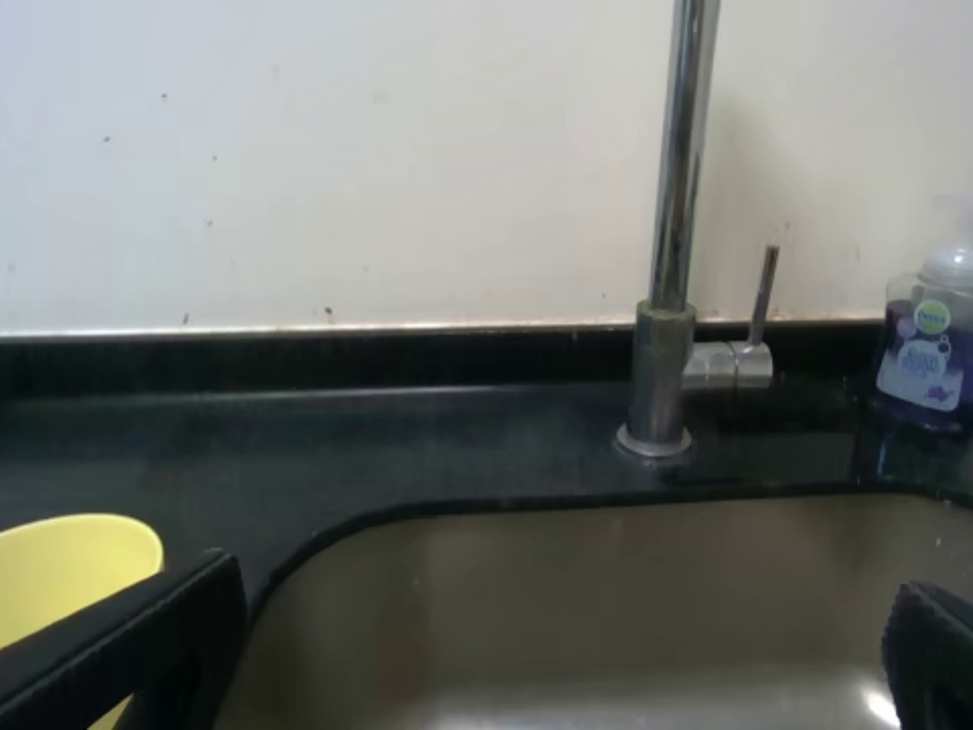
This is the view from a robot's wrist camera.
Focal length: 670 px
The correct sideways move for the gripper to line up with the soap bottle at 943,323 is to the right.
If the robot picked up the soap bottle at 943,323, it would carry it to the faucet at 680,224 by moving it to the left in the frame.
